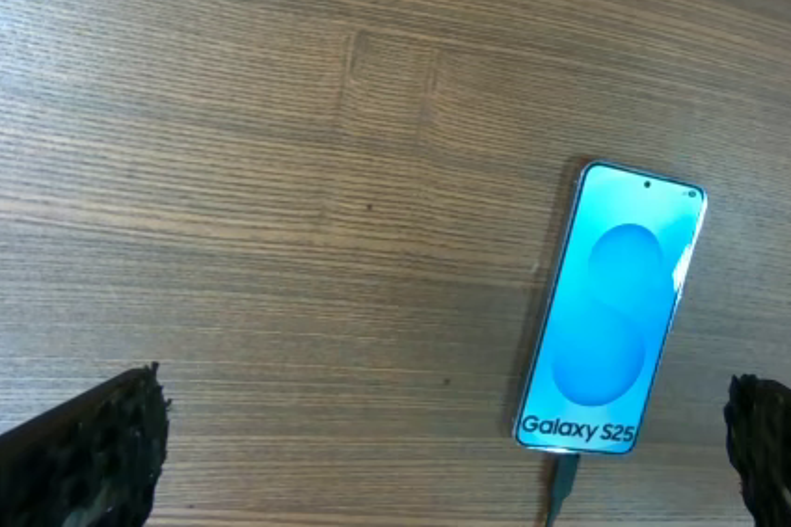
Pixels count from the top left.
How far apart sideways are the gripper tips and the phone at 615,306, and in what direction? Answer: 7.8cm to the right or so.
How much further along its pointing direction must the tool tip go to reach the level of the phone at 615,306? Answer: Roughly 17.4cm ahead of the tips.
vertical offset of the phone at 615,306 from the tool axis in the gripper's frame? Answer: It's 11.0cm down.
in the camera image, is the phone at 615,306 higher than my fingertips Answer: Yes.
